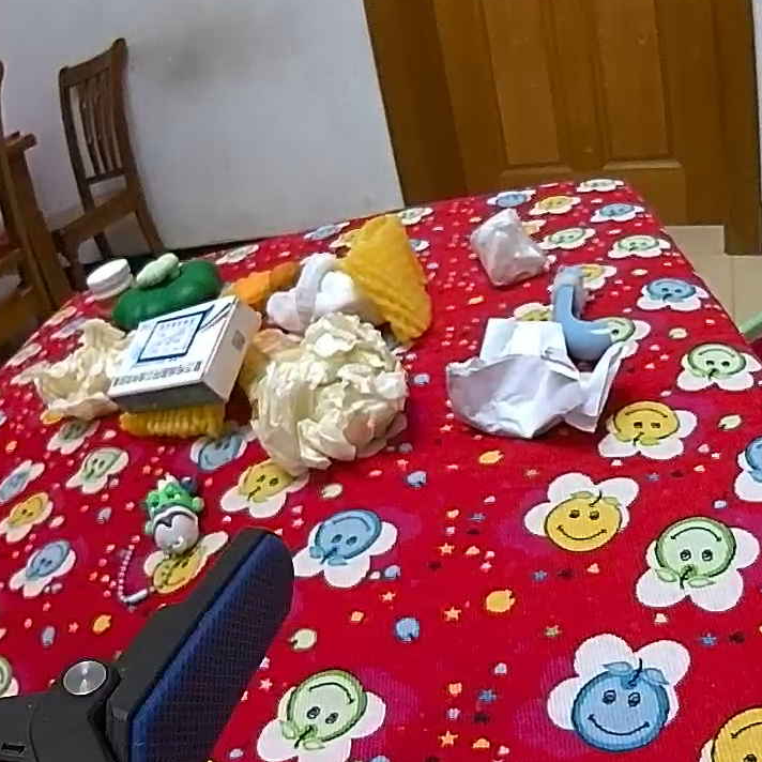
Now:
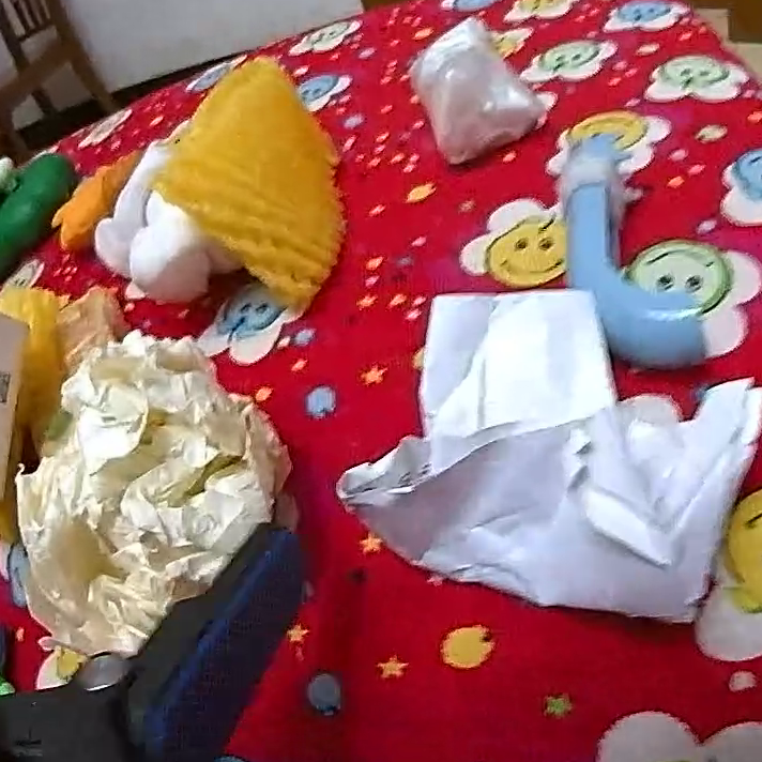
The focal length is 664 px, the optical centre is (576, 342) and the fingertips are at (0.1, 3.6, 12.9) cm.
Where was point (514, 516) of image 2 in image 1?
[519, 396]
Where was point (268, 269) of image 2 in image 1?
[396, 318]
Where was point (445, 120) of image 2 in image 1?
[493, 260]
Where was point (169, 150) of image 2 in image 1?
[335, 255]
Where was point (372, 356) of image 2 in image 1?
[450, 362]
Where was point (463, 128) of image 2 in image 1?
[503, 266]
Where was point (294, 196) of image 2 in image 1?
[410, 285]
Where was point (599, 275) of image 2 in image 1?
[566, 317]
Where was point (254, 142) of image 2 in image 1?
[393, 255]
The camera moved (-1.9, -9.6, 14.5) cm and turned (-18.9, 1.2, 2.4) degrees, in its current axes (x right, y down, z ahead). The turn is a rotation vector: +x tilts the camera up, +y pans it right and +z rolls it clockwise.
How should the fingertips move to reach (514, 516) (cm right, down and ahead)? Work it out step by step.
Same point in image 1: (519, 396)
Lens distortion: small
Without the rotation = (519, 396) rotated by (18.9, -1.2, -2.4) degrees = (501, 176)
Parallax in y = 176 - 516 = -340 px
Pixels from centre = 176 - 342 = -166 px
Depth = (focal length * move down - pixels from centre * move ahead) / parallax = (664 * (-9.6) - (-166) * 14.5) / (-340) = (-6374.4 - (-2407)) / (-340) = -3967.4 / (-340) = 11.7 cm
Right of the camera = (x - centre x) * depth / focal length = (514 - 576) * 11.7 / 664 = -1.1 cm
Down from the camera = (y - centre y) * depth / focal length = (516 - 342) * 11.7 / 664 = 3.1 cm
Offset = (right, down, depth) - fingertips = (-1.1, 3.1, 11.7) - (0.1, 3.6, 12.9) = (-1.2, -0.5, -1.2) cm
Between the fingers? yes
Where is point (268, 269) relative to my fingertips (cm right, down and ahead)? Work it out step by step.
Same point in image 1: (396, 318)
Lens distortion: large, but it mostly cancels out here
Without the rotation = (396, 318) rotated by (18.9, -1.2, -2.4) degrees = (362, 95)
Parallax in y = 95 - 269 = -174 px
Pixels from centre = 95 - 342 = -247 px
Depth = (focal length * move down - pixels from centre * move ahead) / parallax = (664 * (-9.6) - (-247) * 14.5) / (-174) = (-6374.4 - (-3581.5)) / (-174) = -2792.9 / (-174) = 16.1 cm
Right of the camera ~ -8.2 cm
Down from the camera ~ -1.9 cm
Offset = (right, down, depth) - fingertips = (-8.2, -1.9, 16.1) - (0.1, 3.6, 12.9) = (-8.3, -5.5, 3.2) cm
Between the fingers? no
